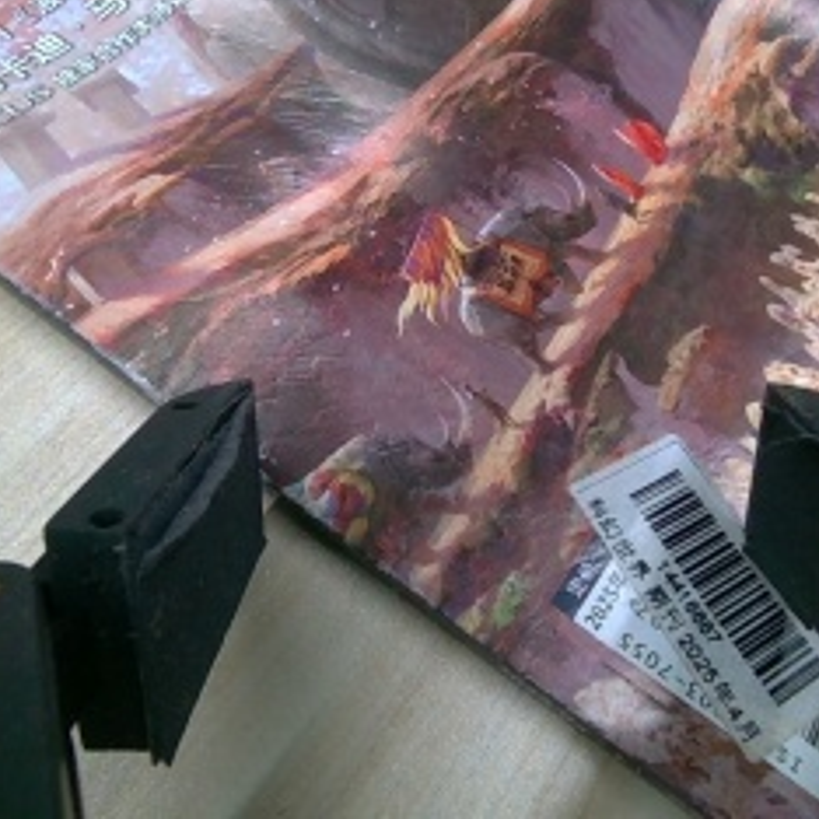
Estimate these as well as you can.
> Could you tell me how long the barcode sticker at (771, 677) is in the real world? No need to be exact.
4 centimeters.
> Is the barcode sticker at (771, 677) nearer the camera than the cover at (509, 211), or is it the reverse?
The barcode sticker.
